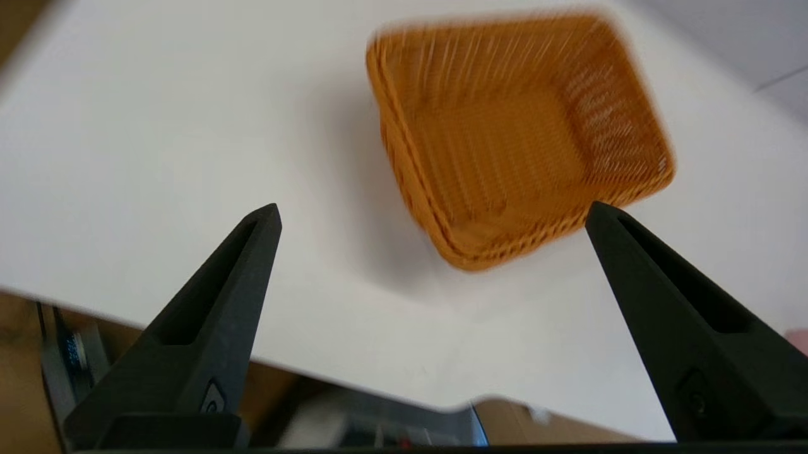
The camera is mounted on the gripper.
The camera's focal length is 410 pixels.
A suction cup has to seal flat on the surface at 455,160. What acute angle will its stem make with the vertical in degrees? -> 1
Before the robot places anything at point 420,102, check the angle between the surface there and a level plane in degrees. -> 66
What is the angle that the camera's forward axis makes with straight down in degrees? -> 24
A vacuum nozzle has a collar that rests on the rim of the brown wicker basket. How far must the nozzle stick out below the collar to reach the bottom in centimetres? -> 7.9
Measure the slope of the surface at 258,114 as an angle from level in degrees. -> 0
